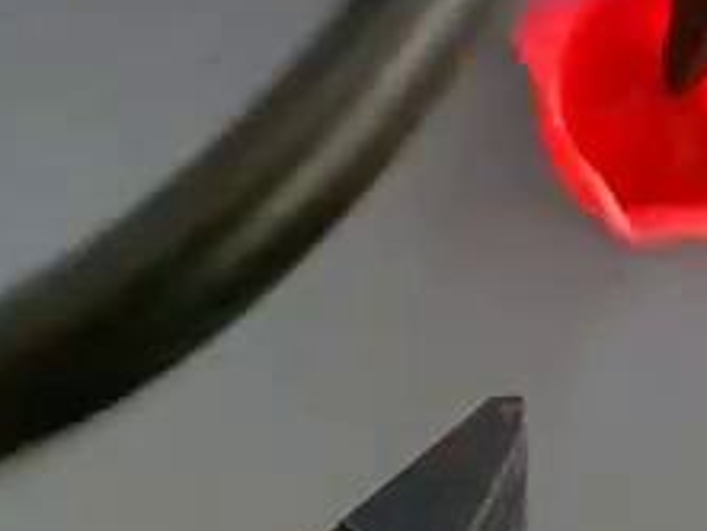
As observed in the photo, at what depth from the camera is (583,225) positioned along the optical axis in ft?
0.818

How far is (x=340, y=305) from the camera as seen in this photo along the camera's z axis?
252 mm

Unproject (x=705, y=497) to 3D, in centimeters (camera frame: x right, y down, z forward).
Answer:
(8.2, 5.4, 23.1)

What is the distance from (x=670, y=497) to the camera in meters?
0.232

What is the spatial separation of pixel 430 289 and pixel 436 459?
16.2 centimetres

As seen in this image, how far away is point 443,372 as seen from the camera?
245 mm

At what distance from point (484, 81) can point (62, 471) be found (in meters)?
0.134

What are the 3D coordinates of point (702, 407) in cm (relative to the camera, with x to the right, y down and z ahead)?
(8.2, 3.4, 23.6)

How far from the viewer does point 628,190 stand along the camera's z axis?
0.226m

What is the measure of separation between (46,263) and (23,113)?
38 mm

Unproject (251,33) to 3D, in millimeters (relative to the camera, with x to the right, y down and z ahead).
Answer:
(-24, -58, 270)

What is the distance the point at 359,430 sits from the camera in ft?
0.801

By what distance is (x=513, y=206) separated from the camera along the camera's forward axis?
0.252 metres

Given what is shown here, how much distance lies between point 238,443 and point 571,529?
0.078m

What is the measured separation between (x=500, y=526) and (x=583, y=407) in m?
0.165

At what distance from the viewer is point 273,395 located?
24.8cm

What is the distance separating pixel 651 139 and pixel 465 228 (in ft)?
0.163

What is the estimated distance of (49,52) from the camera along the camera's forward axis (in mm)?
275
